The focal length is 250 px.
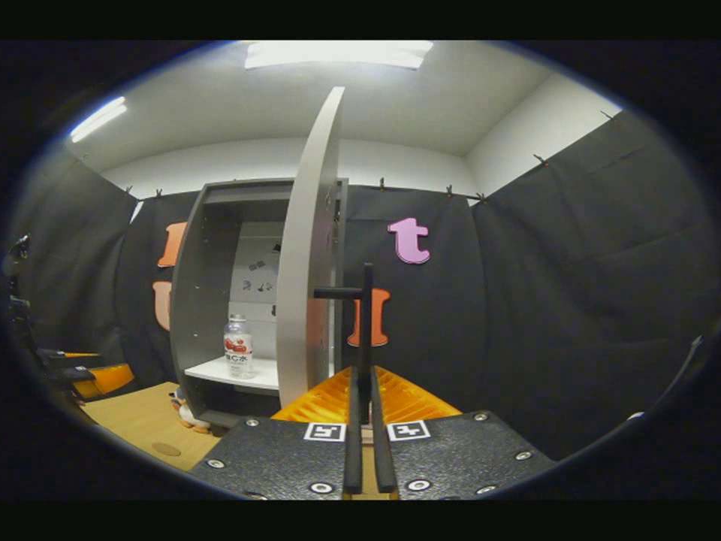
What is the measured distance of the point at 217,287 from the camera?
2.212ft

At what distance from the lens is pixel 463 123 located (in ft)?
5.192

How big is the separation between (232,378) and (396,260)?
776mm

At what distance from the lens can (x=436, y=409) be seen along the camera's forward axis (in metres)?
0.081

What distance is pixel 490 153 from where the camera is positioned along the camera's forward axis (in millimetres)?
1598

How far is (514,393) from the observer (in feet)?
2.231

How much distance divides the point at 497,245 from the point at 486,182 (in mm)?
1145

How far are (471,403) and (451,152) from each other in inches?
95.47

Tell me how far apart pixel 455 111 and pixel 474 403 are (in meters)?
2.265

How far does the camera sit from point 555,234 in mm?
672

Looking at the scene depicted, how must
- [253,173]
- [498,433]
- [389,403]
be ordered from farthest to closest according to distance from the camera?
[253,173]
[389,403]
[498,433]

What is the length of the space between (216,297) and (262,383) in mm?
360

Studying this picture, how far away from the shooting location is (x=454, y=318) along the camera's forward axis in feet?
3.052

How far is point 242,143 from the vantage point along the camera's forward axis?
1.909 meters

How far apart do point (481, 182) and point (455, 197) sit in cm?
99.4

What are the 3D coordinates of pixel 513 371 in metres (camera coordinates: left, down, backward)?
(-0.610, 0.449, -0.730)

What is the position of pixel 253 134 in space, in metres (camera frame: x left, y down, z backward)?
(1.045, -1.534, -1.830)

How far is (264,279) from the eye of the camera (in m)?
0.806

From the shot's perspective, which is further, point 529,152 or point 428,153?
point 428,153

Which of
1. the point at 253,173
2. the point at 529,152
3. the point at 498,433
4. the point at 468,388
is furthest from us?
the point at 253,173

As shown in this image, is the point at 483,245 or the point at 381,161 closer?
the point at 483,245

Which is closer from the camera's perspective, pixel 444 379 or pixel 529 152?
pixel 444 379

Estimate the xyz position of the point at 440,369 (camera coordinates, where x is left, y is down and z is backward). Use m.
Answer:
(-0.331, 0.459, -0.869)
